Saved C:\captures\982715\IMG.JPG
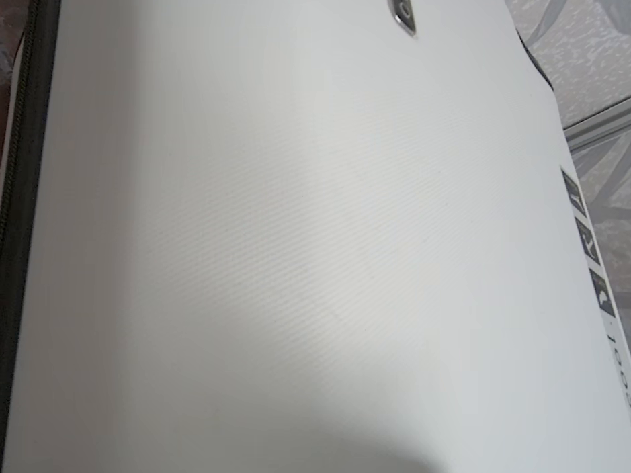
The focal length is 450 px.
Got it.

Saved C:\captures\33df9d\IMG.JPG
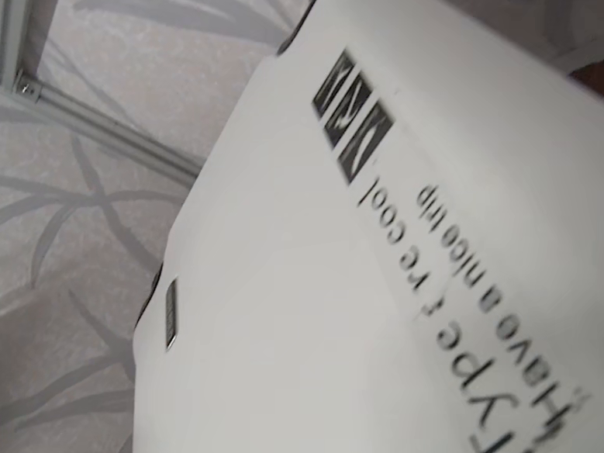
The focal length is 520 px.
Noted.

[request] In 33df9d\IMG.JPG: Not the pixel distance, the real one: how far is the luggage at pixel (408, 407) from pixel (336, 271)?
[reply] 2.6 inches
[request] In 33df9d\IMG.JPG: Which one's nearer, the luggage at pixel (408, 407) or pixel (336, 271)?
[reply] The luggage at pixel (408, 407)
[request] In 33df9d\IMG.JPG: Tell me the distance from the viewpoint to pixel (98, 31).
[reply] 25.9 inches
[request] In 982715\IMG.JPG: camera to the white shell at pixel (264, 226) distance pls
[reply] 3.7 inches
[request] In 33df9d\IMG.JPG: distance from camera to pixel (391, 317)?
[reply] 6.0 inches
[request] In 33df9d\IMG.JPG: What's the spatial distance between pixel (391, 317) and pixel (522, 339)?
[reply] 1.8 inches
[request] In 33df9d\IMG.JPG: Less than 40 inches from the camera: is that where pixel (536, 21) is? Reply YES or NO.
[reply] YES
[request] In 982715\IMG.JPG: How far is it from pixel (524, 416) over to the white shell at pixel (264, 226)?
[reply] 3.8 inches
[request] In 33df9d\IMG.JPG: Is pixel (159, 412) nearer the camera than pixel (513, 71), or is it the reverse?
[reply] Pixel (513, 71)
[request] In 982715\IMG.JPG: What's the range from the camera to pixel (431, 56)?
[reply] 7.1 inches
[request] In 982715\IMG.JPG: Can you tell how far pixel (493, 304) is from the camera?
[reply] 5.8 inches
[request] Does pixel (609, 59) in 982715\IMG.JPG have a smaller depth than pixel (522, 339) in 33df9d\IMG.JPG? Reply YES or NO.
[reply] NO
